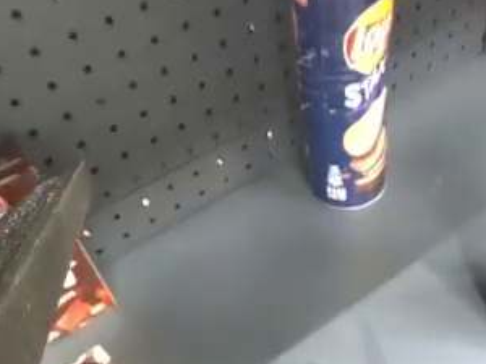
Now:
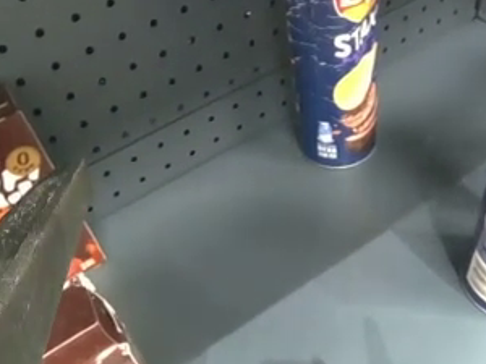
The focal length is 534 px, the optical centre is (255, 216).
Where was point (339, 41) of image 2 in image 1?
[349, 90]
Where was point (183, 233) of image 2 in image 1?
[193, 277]
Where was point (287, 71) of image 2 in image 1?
[296, 112]
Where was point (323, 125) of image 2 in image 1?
[332, 168]
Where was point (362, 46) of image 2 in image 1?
[371, 93]
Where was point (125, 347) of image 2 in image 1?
out of view
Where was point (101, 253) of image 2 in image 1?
[110, 297]
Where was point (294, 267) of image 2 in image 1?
[304, 314]
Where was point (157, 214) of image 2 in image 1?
[167, 256]
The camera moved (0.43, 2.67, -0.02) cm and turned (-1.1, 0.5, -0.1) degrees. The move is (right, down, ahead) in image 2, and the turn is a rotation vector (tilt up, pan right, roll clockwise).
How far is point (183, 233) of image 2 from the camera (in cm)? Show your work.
In image 1: (193, 277)
Lens distortion: small
Corrected for the turn = (193, 277) rotated by (1.1, -0.5, 0.1) degrees = (188, 267)
Disparity in y = 267 - 233 = 34 px
Pixels from centre = 267 - 216 = 51 px
Depth = (focal length * move down - pixels from centre * move ahead) / disparity = (534 * 2.67 - 51 * (-0.02)) / 34 = (1425.78 - (-1.02)) / 34 = 1426.8 / 34 = 42.0 cm
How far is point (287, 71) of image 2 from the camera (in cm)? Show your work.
In image 1: (296, 112)
Lens distortion: small
Corrected for the turn = (296, 112) rotated by (1.1, -0.5, 0.1) degrees = (292, 101)
Disparity in y = 101 - 71 = 30 px
Pixels from centre = 101 - 216 = -115 px
Depth = (focal length * move down - pixels from centre * move ahead) / disparity = (534 * 2.67 - (-115) * (-0.02)) / 30 = (1425.78 - 2.3) / 30 = 1423.48 / 30 = 47.4 cm
